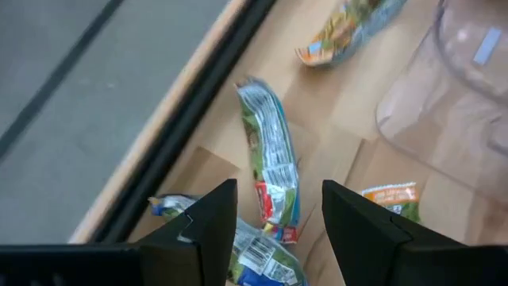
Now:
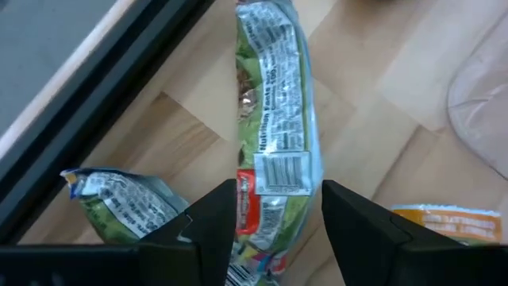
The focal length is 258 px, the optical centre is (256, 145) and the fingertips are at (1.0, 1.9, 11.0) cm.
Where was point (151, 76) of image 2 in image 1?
[191, 138]
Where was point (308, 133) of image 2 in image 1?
[290, 151]
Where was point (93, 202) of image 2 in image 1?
[170, 211]
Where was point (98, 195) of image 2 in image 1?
[173, 207]
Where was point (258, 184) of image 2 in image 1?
[268, 188]
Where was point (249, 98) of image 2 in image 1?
[254, 139]
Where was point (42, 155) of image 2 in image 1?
[135, 191]
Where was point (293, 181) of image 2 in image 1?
[287, 181]
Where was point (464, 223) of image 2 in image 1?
[397, 193]
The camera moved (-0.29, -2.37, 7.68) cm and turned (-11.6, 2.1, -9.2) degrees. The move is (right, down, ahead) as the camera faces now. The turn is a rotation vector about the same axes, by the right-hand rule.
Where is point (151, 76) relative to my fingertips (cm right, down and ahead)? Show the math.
Match in image 1: (191, 138)
Lens distortion: small
With the camera's turn undone = (191, 138) rotated by (11.6, -2.1, 9.2) degrees = (185, 73)
Shift in x = 185 - 151 = 34 px
Pixels from centre = 185 - 256 = -71 px
Depth = (focal length * move right - pixels from centre * move ahead) / shift = (258 * (-0.29) - (-71) * 7.68) / 34 = (-74.82 - (-545.28)) / 34 = 470.46 / 34 = 13.8 cm
Right of the camera = (x - centre x) * depth / focal length = (151 - 256) * 13.8 / 258 = -5.6 cm
Down from the camera = (y - centre y) * depth / focal length = (76 - 145) * 13.8 / 258 = -3.7 cm
From the fingertips = (right, down, depth) - fingertips = (-5.6, -3.7, 13.8) - (1.0, 1.9, 11.0) = (-6.6, -5.6, 2.8) cm
Between the fingers? no
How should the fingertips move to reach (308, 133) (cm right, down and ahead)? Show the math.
Match in image 1: (290, 151)
Lens distortion: small
With the camera's turn undone = (290, 151) rotated by (11.6, -2.1, 9.2) degrees = (284, 103)
Shift in y = 103 - 133 = -30 px
Pixels from centre = 103 - 145 = -42 px
Depth = (focal length * move down - pixels from centre * move ahead) / shift = (258 * (-2.37) - (-42) * 7.68) / (-30) = (-611.46 - (-322.56)) / (-30) = -288.9 / (-30) = 9.6 cm
Right of the camera = (x - centre x) * depth / focal length = (308 - 256) * 9.6 / 258 = 1.9 cm
Down from the camera = (y - centre y) * depth / focal length = (133 - 145) * 9.6 / 258 = -0.4 cm
From the fingertips = (right, down, depth) - fingertips = (1.9, -0.4, 9.6) - (1.0, 1.9, 11.0) = (0.9, -2.3, -1.4) cm
Between the fingers? no
